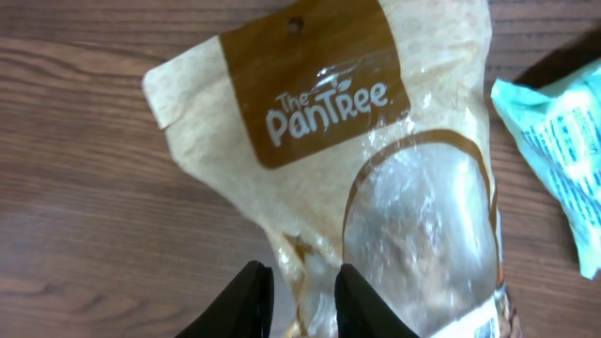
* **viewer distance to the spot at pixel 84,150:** 17.5 cm
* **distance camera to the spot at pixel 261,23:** 14.2 cm
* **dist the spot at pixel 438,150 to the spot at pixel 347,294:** 8.6 cm
